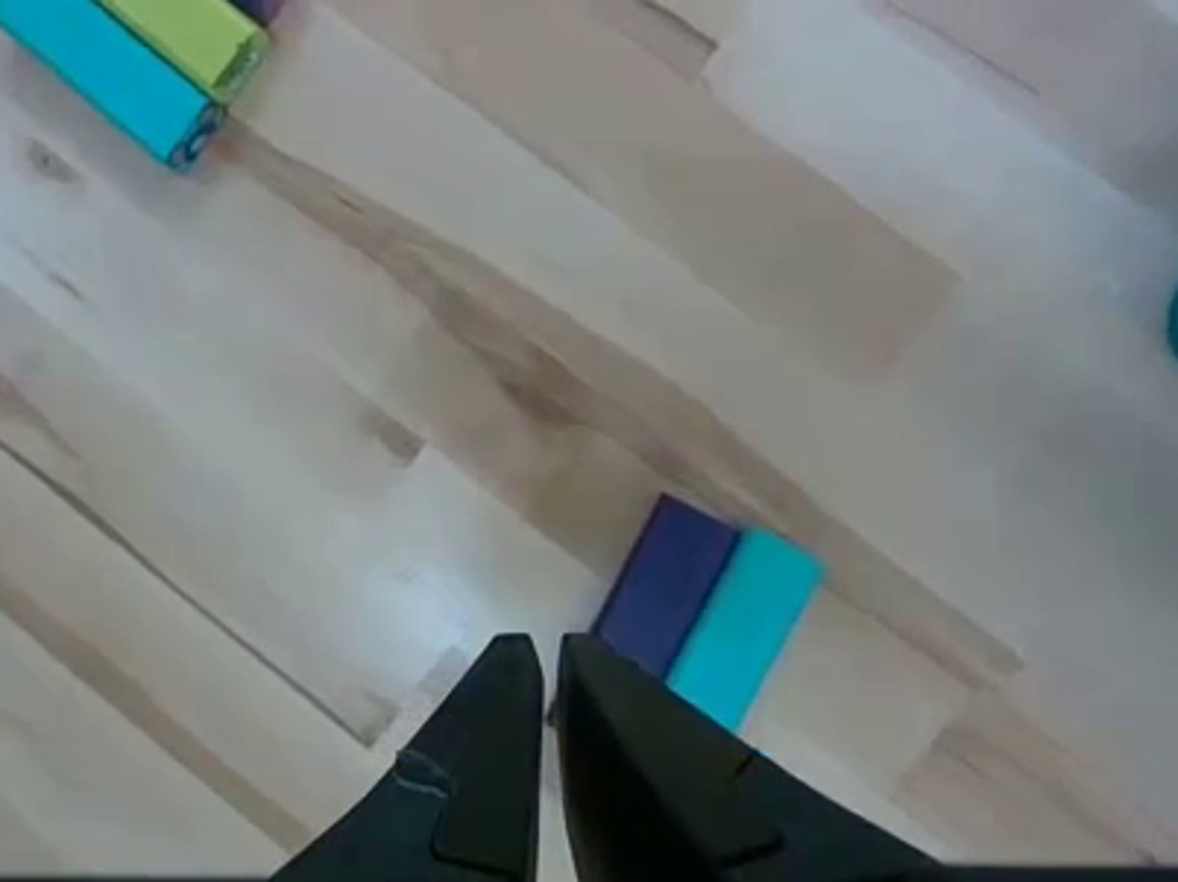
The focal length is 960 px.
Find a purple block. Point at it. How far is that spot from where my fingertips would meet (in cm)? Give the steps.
Where the fingertips would meet: at (566, 685), depth ~ 10.9 cm
Purple block: at (684, 546), depth ~ 27.3 cm
Ahead = object depth - fingertip depth = 27.3 - 10.9 = 16.4 cm
Right of the fingertips ~ 5.0 cm
Down from the fingertips ~ -1.2 cm
Total distance = sqrt(ahead**2 + right**2 + down**2) = sqrt(16.4**2 + 5.0**2 + (-1.2)**2) = 17.2 cm
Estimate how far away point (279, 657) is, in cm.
30.3
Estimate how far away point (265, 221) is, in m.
0.30
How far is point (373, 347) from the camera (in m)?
0.29
